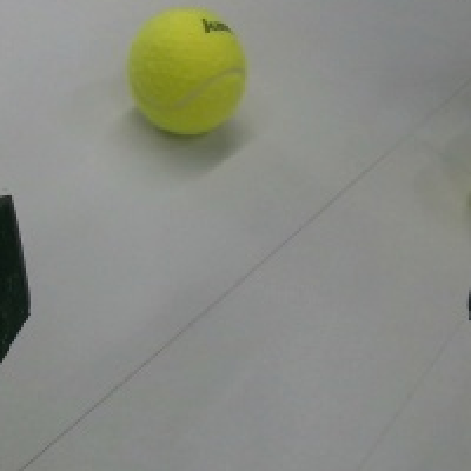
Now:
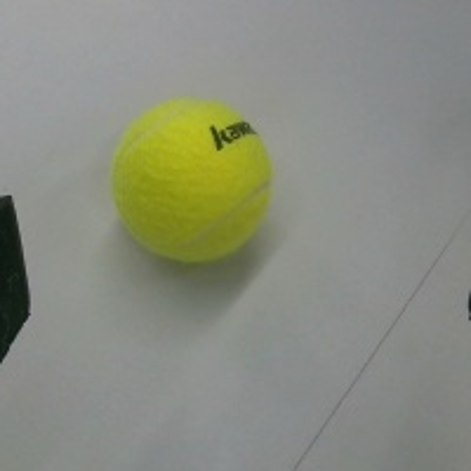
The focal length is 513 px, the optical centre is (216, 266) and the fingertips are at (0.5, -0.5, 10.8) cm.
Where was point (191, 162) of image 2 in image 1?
[187, 37]
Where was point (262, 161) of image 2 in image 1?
[238, 50]
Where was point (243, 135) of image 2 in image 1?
[225, 30]
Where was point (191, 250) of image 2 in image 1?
[183, 112]
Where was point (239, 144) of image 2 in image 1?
[221, 34]
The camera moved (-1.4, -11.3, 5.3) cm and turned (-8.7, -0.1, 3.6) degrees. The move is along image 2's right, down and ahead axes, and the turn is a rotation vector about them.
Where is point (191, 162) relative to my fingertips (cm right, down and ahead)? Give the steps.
In image 1: (187, 37)
Lens distortion: small
Corrected for the turn = (187, 37) rotated by (8.7, 0.1, -3.6) degrees = (167, -61)
Parallax in y = -61 - 162 = -223 px
Pixels from centre = -61 - 266 = -327 px
Depth = (focal length * move down - pixels from centre * move ahead) / parallax = (513 * (-11.3) - (-327) * 5.3) / (-223) = (-5796.9 - (-1733.1)) / (-223) = -4063.8 / (-223) = 18.2 cm
Right of the camera = (x - centre x) * depth / focal length = (191 - 216) * 18.2 / 513 = -0.9 cm
Down from the camera = (y - centre y) * depth / focal length = (162 - 266) * 18.2 / 513 = -3.7 cm
From the fingertips = (right, down, depth) - fingertips = (-0.9, -3.7, 18.2) - (0.5, -0.5, 10.8) = (-1.4, -3.2, 7.4) cm
Would the fingertips close on that exact spot? no
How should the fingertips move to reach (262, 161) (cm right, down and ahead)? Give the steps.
In image 1: (238, 50)
Lens distortion: small
Corrected for the turn = (238, 50) rotated by (8.7, 0.1, -3.6) degrees = (223, -50)
Parallax in y = -50 - 161 = -211 px
Pixels from centre = -50 - 266 = -316 px
Depth = (focal length * move down - pixels from centre * move ahead) / parallax = (513 * (-11.3) - (-316) * 5.3) / (-211) = (-5796.9 - (-1674.8)) / (-211) = -4122.1 / (-211) = 19.5 cm
Right of the camera = (x - centre x) * depth / focal length = (262 - 216) * 19.5 / 513 = 1.7 cm
Down from the camera = (y - centre y) * depth / focal length = (161 - 266) * 19.5 / 513 = -4.0 cm
From the fingertips = (right, down, depth) - fingertips = (1.7, -4.0, 19.5) - (0.5, -0.5, 10.8) = (1.2, -3.5, 8.7) cm
Would the fingertips close on that exact spot? no
